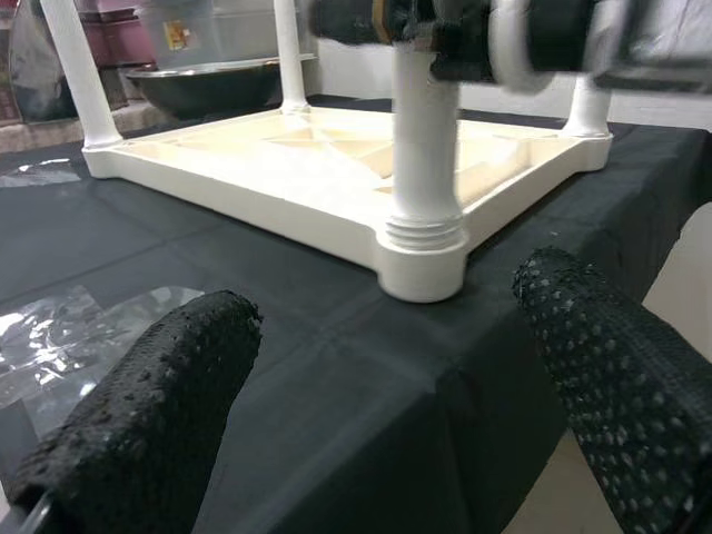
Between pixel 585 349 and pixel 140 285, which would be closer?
pixel 585 349

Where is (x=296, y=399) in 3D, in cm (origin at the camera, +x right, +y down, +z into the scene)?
(-2.9, 6.1, 19.7)

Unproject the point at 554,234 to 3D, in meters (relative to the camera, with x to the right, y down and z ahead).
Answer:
(0.138, -0.019, 0.327)

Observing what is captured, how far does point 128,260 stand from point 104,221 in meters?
0.11

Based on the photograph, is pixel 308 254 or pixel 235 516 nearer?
pixel 235 516

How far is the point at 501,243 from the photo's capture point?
0.32 m

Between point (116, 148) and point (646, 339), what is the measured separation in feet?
1.94

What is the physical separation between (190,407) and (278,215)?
29.0 cm

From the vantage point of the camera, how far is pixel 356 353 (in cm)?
22.4

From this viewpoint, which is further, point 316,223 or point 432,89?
point 316,223

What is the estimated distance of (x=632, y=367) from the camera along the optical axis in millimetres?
65

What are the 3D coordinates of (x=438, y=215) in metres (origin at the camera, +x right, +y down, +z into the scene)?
(0.041, -0.025, 0.248)

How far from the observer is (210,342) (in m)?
0.08

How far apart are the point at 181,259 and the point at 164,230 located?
0.07 m

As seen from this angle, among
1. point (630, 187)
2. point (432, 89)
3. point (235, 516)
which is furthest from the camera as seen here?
point (630, 187)

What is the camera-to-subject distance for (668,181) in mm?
455

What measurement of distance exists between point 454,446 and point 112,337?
0.19 meters

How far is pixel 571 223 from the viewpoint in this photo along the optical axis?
1.132 ft

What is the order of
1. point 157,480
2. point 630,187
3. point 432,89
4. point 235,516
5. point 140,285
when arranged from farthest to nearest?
point 630,187 > point 140,285 > point 432,89 > point 235,516 > point 157,480

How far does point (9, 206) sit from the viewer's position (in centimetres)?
46.6

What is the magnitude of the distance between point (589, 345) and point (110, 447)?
0.07m

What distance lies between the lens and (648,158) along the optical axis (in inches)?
20.04

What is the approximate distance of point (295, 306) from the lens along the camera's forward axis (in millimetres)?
265
